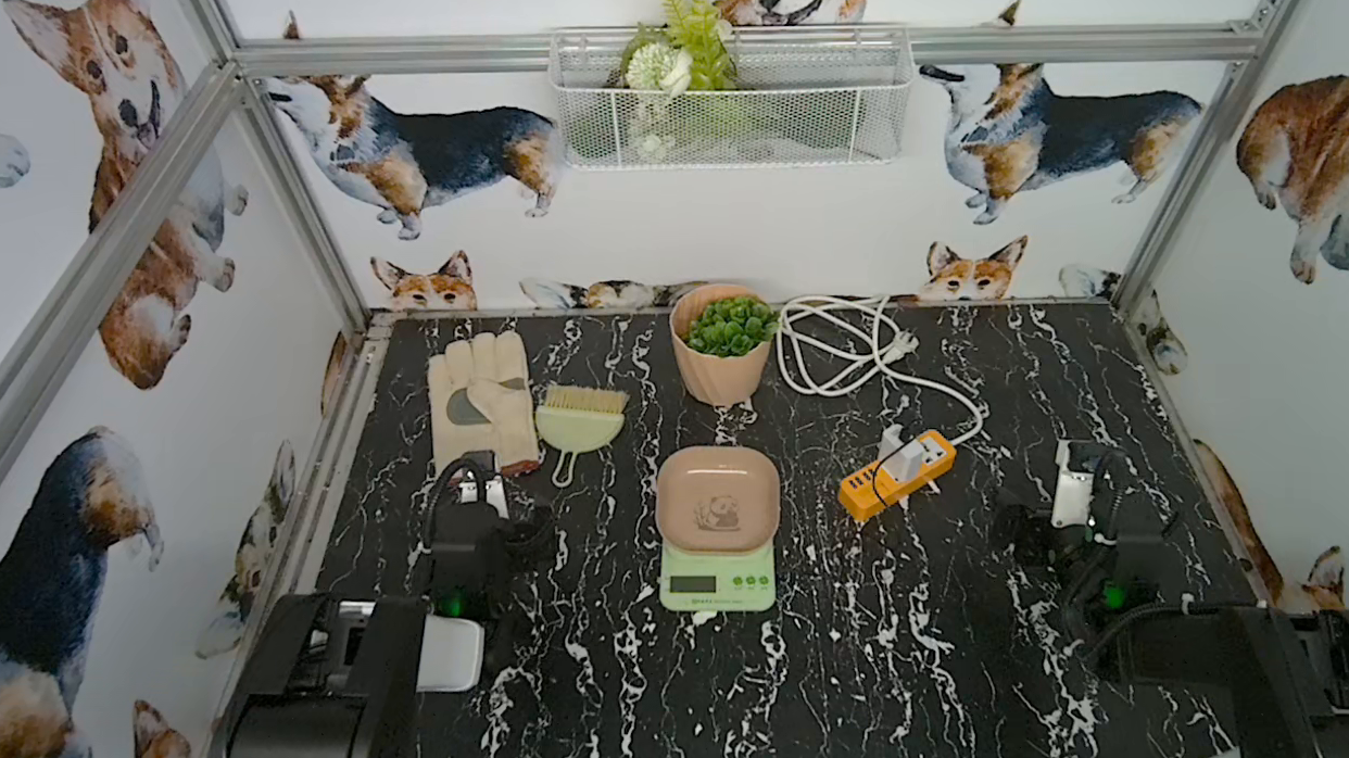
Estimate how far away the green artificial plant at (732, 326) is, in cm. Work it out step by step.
Physical span: about 11.4 cm
Edges: (693, 345), (771, 306)
Span in the image = sqrt((771 - 693)^2 + (345 - 306)^2) = 87 px
Focal length: about 810 px
Distance from the camera = focal length * physical span / span in the image = 810 * 11.4 / 87 = 106.1 cm
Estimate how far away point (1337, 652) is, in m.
0.519
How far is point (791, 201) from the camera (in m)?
1.143
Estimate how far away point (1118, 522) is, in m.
0.717
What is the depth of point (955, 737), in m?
0.843
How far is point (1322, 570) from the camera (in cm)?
90.6
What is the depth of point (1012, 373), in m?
1.168
